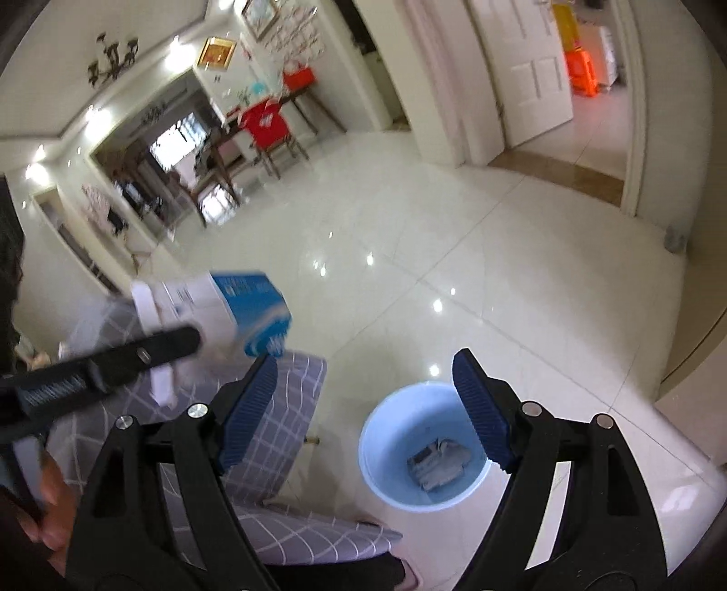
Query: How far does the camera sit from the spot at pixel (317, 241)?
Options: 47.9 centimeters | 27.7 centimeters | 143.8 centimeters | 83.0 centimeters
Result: 143.8 centimeters
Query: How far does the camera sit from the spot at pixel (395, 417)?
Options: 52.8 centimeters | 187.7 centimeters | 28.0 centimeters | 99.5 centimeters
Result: 52.8 centimeters
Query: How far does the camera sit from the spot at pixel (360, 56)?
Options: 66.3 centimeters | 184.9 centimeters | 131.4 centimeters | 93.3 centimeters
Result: 184.9 centimeters
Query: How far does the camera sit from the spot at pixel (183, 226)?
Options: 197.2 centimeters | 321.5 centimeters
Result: 321.5 centimeters
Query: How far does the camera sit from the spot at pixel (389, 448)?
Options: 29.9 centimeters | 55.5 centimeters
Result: 55.5 centimeters
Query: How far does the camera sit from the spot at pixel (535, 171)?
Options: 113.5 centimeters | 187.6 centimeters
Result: 113.5 centimeters
